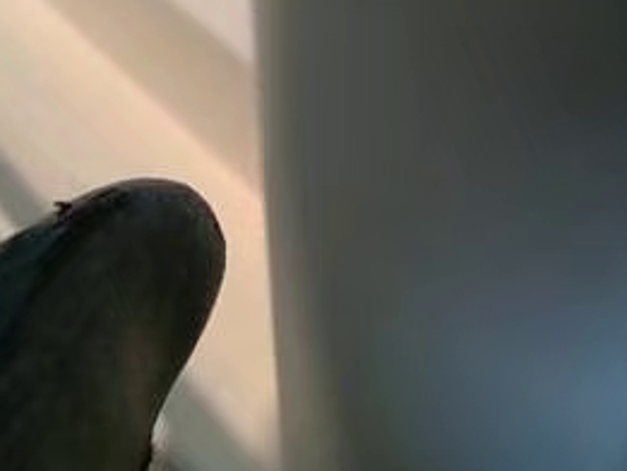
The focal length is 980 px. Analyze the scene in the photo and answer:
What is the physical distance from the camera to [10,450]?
0.220ft

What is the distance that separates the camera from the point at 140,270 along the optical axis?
83mm

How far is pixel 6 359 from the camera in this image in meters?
0.069

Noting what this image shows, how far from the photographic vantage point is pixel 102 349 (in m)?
0.077

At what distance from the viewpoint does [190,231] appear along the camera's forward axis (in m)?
0.096

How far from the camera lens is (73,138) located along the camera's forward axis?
0.178m

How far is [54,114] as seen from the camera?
0.601 ft

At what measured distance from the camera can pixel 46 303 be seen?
73 mm
